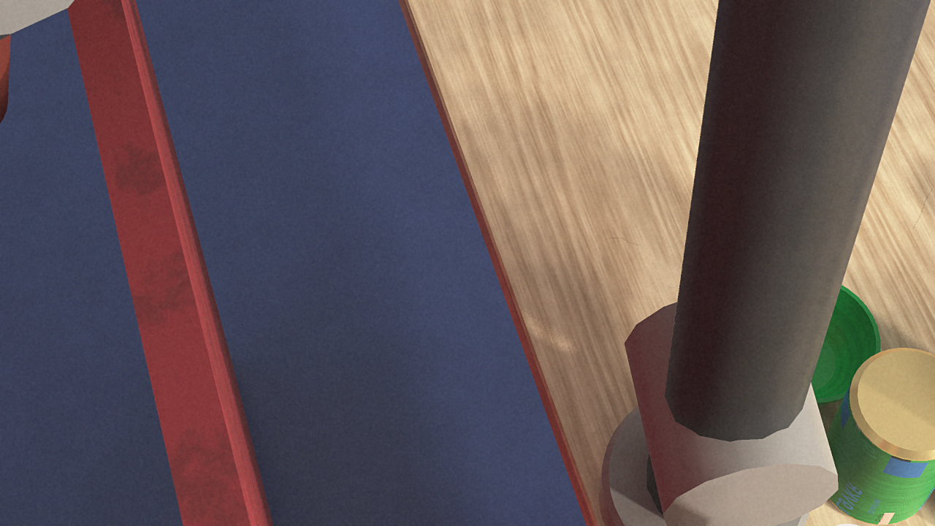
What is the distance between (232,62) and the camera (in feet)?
6.992

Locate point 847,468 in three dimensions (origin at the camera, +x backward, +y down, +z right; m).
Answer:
(-0.993, 0.126, 0.233)

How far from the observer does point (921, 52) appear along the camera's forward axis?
1.228m

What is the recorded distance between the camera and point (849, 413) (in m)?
0.962

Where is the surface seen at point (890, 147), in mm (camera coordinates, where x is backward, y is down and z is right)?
(-1183, -84, 310)

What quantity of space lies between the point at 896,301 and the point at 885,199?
0.274 feet

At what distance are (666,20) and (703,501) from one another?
1.555 ft

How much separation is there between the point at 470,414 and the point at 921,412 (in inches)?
37.80

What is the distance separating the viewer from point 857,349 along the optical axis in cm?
108.0

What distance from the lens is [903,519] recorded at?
1.027 m

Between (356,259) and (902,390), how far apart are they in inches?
43.06

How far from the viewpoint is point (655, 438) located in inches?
35.83

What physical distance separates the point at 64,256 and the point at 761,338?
1367mm

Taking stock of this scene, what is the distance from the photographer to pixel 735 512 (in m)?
0.916

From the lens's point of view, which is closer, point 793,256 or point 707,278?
point 793,256

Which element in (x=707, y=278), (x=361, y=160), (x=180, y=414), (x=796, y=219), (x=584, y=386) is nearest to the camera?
(x=180, y=414)

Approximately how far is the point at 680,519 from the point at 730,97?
0.352 m

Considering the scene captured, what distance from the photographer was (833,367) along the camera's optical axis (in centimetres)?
108.7

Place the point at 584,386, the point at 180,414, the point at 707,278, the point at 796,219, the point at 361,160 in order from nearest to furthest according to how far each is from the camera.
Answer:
the point at 180,414 → the point at 796,219 → the point at 707,278 → the point at 584,386 → the point at 361,160

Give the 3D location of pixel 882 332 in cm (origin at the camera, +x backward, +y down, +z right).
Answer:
(-110.6, 4.7, 28.4)

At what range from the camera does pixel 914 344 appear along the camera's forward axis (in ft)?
3.611

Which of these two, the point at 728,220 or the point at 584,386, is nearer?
the point at 728,220
